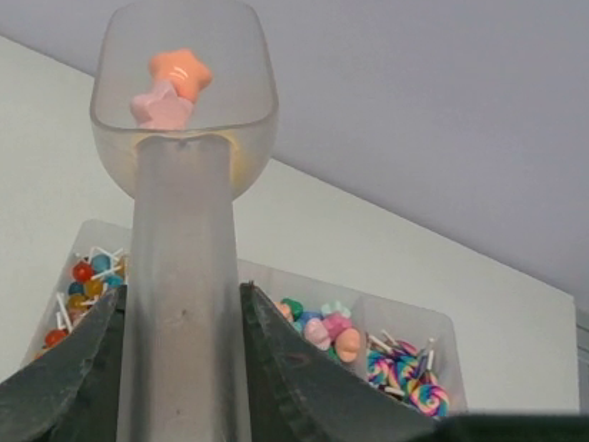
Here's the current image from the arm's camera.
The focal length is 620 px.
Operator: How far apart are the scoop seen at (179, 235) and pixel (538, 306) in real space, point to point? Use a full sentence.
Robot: The 3D distance between the scoop seen at (179, 235) and pixel (538, 306) comes to 553 millimeters.
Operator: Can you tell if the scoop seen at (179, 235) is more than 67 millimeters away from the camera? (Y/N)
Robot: Y
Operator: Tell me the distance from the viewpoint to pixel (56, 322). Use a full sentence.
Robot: Looking through the camera, pixel (56, 322) is about 405 millimeters away.
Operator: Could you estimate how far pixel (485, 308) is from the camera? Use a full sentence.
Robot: Pixel (485, 308) has a depth from the camera of 600 millimeters.
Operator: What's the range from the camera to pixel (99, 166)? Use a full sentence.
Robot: Pixel (99, 166) has a depth from the camera of 576 millimeters.
